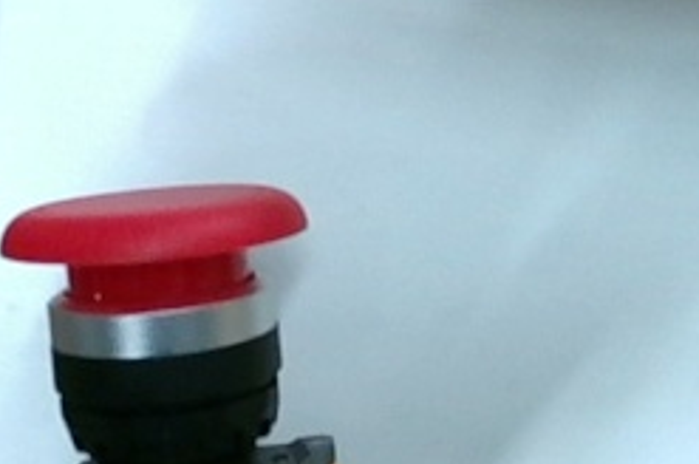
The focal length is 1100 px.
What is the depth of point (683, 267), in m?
0.220
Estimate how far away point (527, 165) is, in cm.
20.1
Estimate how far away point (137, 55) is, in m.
0.209
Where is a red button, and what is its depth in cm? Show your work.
Position in the image: (137, 247)
Edges: (25, 262), (287, 236)
Size in pixels = sqrt((287 - 25)^2 + (262 - 236)^2) = 263 px
True size: about 3.5 cm
Distance = focal length * true size / size in pixels = 1100 * 3.5 / 263 = 14.6 cm
